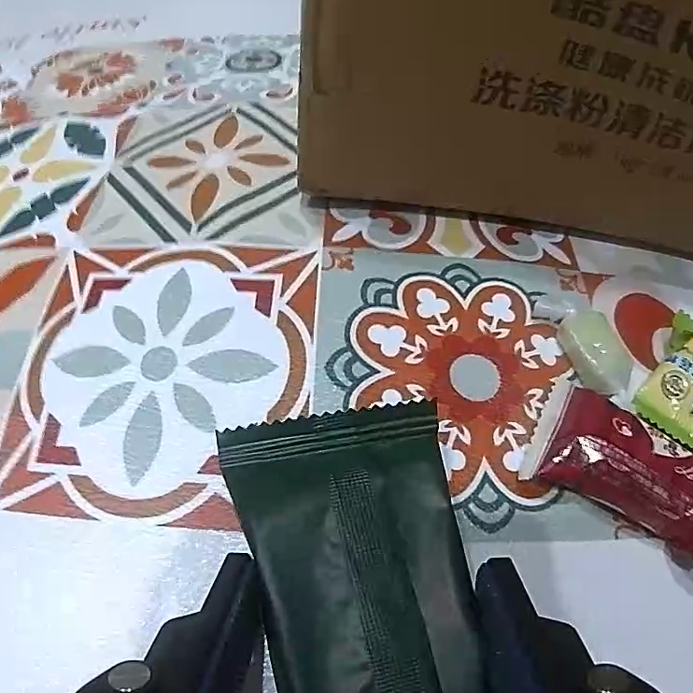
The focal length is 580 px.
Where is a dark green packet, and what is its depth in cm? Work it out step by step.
Pixel: (340, 501)
Opposite edges: (267, 633), (472, 591)
Span in the image = sqrt((472 - 267)**2 + (633 - 591)**2) = 209 px
Physical span ~ 4.2 cm
Depth = focal length * physical span / span in the image = 580 * 4.2 / 209 = 11.7 cm
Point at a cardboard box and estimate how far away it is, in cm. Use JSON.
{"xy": [563, 11], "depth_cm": 12.0}
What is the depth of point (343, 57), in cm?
13.9
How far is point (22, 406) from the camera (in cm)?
14.5
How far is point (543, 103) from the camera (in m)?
0.148
